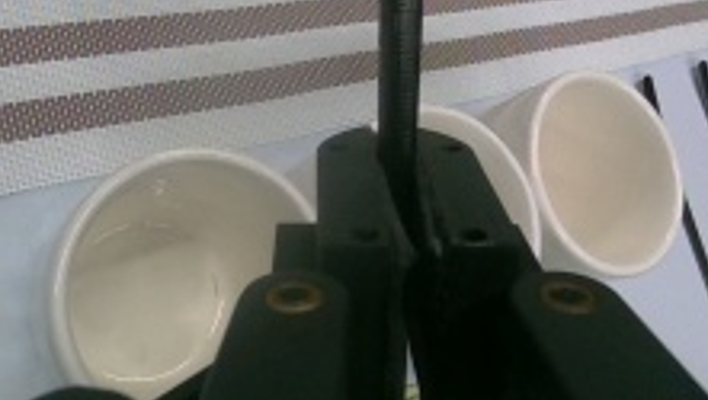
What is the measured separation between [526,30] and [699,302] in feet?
0.480

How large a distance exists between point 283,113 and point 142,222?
6.5cm

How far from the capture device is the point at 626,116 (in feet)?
0.744

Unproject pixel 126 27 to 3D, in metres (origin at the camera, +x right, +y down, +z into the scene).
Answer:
(-0.072, -0.055, 0.214)

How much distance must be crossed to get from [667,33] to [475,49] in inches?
4.95

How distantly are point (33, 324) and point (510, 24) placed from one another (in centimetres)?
21.8

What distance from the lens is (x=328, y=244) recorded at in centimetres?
8.0

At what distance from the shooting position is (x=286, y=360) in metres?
0.064

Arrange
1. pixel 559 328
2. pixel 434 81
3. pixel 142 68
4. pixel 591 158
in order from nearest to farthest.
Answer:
1. pixel 559 328
2. pixel 142 68
3. pixel 591 158
4. pixel 434 81

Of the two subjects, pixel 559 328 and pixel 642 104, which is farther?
pixel 642 104

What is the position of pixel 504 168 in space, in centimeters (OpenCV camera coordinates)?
(4.1, -0.9, 19.2)

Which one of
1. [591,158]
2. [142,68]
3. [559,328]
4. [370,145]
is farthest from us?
[591,158]

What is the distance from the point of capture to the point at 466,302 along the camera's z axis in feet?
0.262

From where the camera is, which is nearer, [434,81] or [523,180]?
[523,180]

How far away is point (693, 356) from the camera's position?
31.6cm

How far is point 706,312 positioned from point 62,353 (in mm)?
289

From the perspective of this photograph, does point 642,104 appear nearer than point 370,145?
No

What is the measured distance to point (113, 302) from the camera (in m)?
0.196

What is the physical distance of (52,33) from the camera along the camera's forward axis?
0.202 m

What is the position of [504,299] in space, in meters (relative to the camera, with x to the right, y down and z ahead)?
(0.016, 0.011, 0.078)

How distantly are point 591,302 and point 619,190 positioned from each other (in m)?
0.176

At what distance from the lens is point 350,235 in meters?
0.082

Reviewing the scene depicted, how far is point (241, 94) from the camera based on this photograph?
0.754 feet
